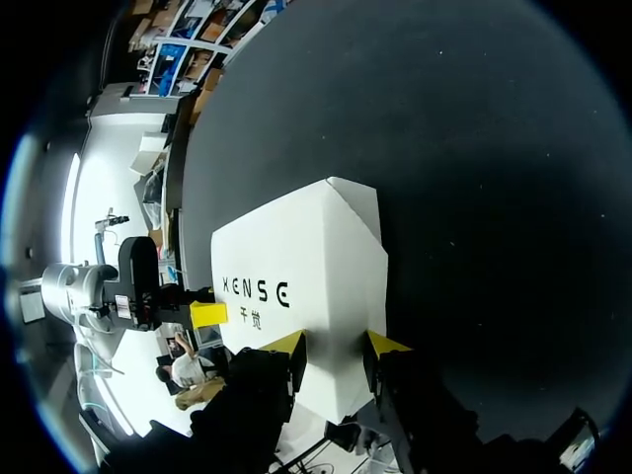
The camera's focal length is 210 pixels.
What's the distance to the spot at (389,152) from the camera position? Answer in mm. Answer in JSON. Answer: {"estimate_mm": 117}
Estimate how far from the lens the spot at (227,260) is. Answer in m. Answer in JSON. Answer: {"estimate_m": 0.185}
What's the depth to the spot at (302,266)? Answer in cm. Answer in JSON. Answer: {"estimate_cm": 10.7}
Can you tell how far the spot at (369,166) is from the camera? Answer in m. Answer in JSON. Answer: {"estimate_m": 0.127}
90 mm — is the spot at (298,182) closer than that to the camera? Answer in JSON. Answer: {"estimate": false}
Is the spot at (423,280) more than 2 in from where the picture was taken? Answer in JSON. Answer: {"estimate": true}
